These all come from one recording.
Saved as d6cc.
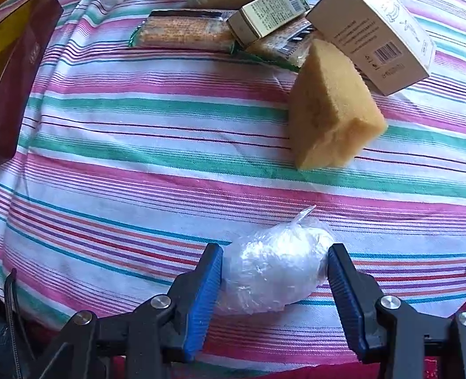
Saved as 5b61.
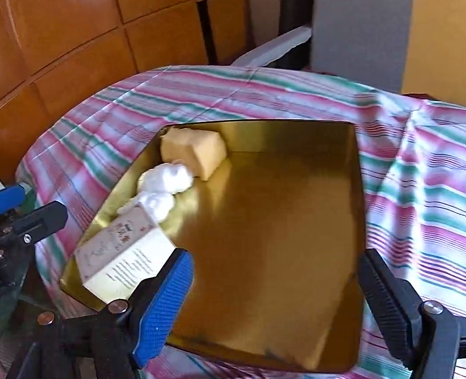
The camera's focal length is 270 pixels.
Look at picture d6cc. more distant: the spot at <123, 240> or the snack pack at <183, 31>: snack pack at <183, 31>
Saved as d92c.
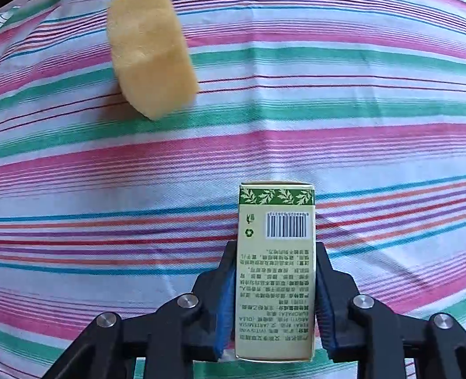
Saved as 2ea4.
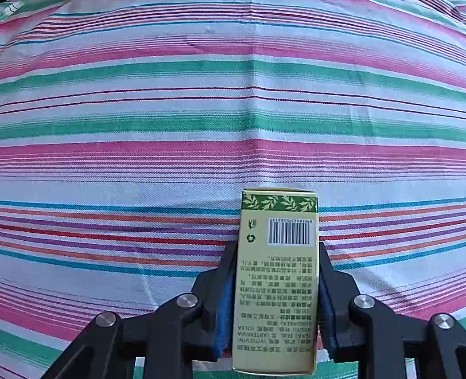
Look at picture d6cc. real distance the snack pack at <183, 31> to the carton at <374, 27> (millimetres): 159
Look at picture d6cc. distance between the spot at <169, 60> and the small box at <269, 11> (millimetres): 98
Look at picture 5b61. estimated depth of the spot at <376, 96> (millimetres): 402
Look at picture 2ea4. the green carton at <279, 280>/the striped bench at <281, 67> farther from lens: striped bench
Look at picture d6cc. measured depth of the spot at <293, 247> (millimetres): 116
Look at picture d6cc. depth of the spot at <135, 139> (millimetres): 198
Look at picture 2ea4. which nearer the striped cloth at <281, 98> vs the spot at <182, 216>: spot at <182, 216>
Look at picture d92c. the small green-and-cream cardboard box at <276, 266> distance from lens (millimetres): 96
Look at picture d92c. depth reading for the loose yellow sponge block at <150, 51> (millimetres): 105
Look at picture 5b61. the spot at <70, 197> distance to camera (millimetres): 407
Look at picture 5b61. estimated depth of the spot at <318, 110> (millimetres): 427
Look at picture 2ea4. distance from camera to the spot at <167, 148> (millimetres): 145
